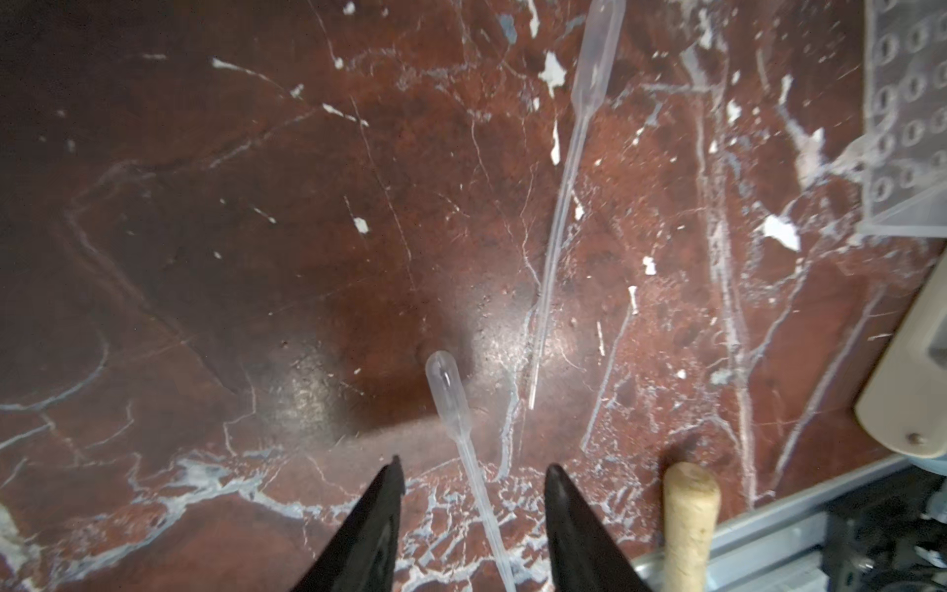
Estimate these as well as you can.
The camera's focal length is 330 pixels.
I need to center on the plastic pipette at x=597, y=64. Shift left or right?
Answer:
right
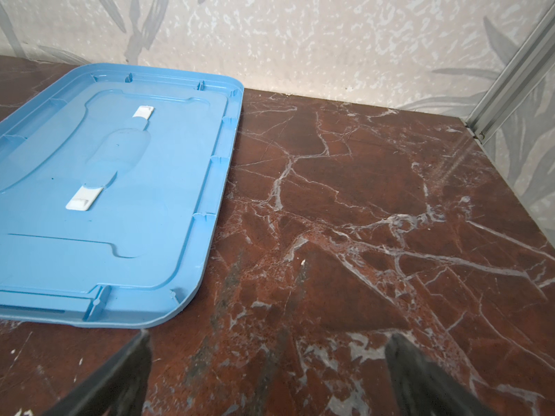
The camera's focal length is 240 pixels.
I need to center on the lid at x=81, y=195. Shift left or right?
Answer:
left
